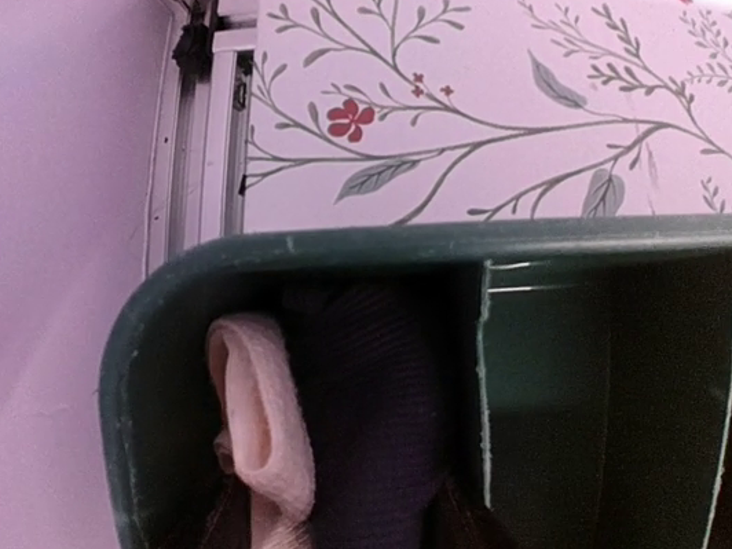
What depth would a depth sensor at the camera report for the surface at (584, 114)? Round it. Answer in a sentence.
Measured from the camera, the surface at (584, 114) is 15 centimeters away.

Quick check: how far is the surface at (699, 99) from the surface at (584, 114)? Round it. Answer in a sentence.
The surface at (584, 114) lies at a distance from the surface at (699, 99) of about 6 centimeters.

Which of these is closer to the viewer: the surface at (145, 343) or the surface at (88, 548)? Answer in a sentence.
Weighing the surface at (145, 343) against the surface at (88, 548) for camera distance, the nearer is the surface at (145, 343).

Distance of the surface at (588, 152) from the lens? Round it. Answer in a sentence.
From the lens, the surface at (588, 152) is about 15 centimeters away.

